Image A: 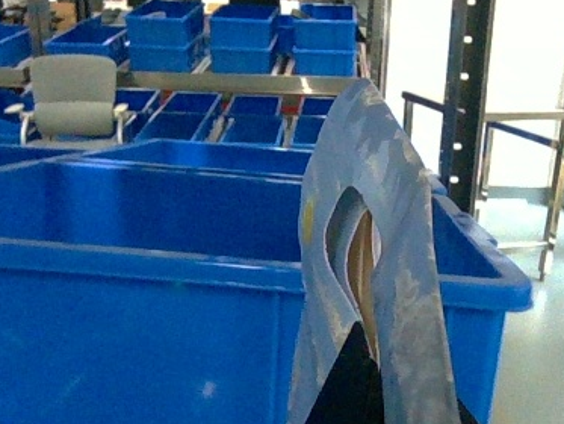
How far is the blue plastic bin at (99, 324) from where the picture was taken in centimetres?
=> About 36.8 centimeters.
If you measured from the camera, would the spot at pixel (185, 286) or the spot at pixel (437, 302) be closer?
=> The spot at pixel (437, 302).
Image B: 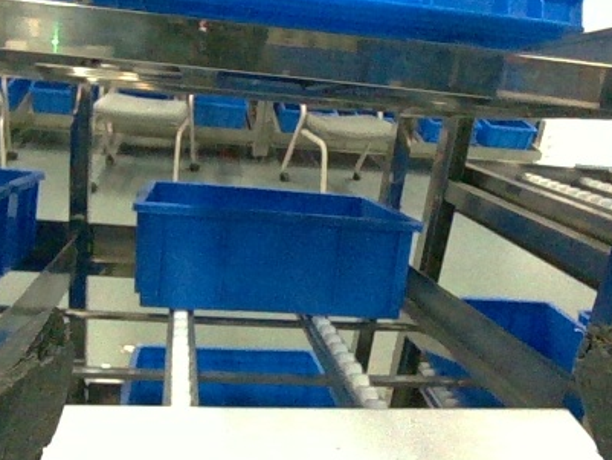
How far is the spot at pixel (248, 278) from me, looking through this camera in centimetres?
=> About 101.1 centimeters.
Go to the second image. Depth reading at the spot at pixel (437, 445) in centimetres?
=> About 58.7 centimeters.
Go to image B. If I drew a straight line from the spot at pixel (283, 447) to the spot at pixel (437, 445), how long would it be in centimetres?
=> About 14.6 centimeters.
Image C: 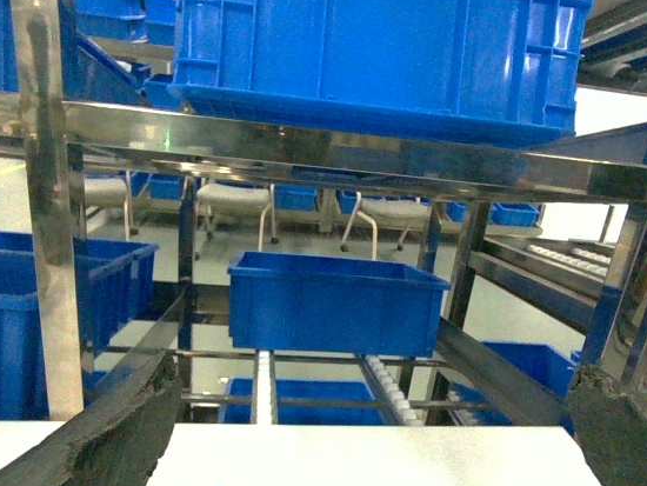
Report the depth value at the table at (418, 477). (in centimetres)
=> About 50.8 centimeters.
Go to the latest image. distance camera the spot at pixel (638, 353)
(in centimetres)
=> About 56.9 centimeters.
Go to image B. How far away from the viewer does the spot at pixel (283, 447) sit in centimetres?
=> About 55.2 centimeters.
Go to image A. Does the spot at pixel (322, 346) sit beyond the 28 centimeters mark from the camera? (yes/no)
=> No.
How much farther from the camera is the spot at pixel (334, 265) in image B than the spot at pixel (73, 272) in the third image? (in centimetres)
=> 55.0 centimeters.
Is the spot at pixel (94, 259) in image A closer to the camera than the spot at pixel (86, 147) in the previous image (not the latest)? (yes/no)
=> Yes.
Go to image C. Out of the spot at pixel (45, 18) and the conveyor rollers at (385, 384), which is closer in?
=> The spot at pixel (45, 18).
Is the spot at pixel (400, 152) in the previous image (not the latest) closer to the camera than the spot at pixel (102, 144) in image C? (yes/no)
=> No.
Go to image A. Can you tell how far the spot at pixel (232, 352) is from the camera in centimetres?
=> About 35.9 centimeters.
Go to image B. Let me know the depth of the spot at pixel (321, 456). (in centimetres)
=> About 54.9 centimeters.
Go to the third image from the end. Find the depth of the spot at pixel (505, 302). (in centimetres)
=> About 32.9 centimeters.
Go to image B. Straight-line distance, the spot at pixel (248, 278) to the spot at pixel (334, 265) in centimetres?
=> About 14.7 centimeters.
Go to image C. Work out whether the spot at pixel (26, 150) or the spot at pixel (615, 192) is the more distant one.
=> The spot at pixel (615, 192).
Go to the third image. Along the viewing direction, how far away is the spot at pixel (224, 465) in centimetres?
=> About 49.7 centimeters.
